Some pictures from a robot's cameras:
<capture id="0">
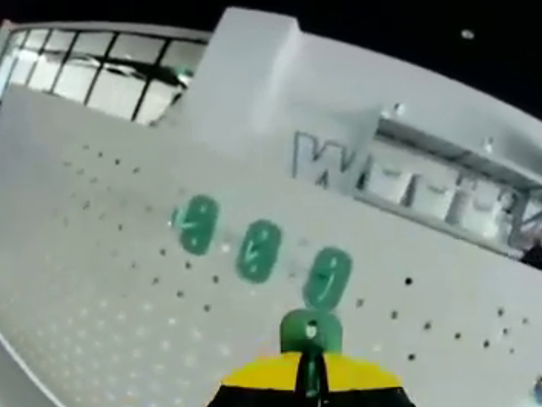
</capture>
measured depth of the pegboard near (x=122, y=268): 0.26 metres.
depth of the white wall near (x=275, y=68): 2.62 metres.
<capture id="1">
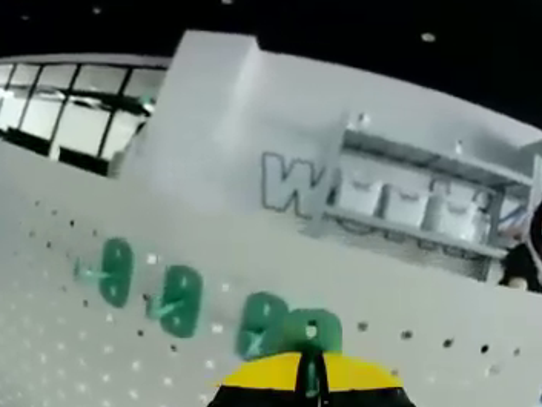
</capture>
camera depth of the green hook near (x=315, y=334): 0.12 metres.
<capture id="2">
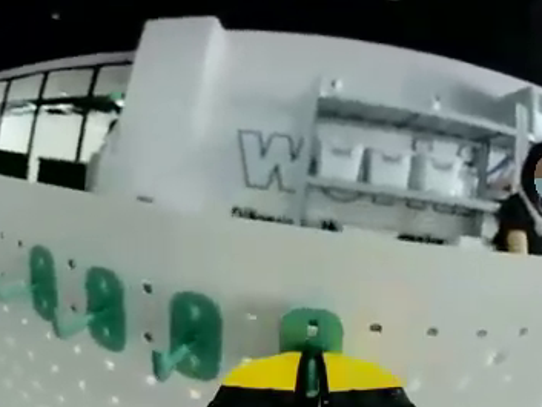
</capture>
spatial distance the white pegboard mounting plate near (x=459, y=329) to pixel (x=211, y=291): 0.11 metres.
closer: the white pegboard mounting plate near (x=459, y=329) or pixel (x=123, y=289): The white pegboard mounting plate near (x=459, y=329).
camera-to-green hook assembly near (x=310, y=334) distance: 0.12 metres.
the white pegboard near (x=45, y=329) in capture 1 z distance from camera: 0.21 metres.
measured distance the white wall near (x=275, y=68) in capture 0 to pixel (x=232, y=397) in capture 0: 2.82 metres.
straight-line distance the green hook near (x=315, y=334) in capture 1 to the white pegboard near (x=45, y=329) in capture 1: 0.23 metres.
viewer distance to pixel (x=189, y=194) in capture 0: 0.25 metres.
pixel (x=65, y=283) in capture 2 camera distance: 0.15 metres.
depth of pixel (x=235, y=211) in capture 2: 2.61 metres.
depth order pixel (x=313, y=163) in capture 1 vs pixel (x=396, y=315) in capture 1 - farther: Pixel (x=313, y=163) in capture 1.
